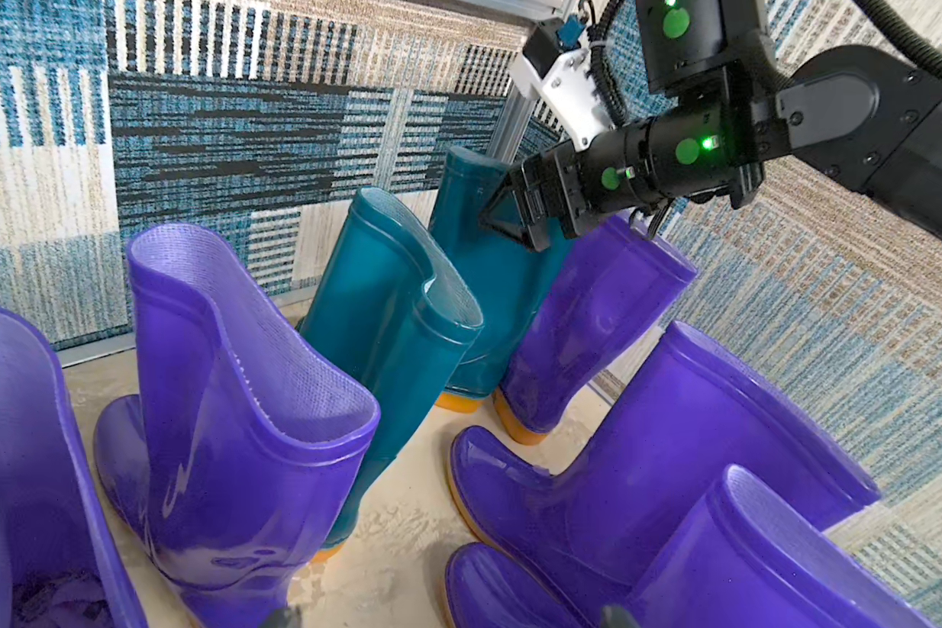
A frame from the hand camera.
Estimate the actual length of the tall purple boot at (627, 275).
0.271 m
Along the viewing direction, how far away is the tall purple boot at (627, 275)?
0.523 m
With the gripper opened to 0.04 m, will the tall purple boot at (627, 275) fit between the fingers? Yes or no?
no
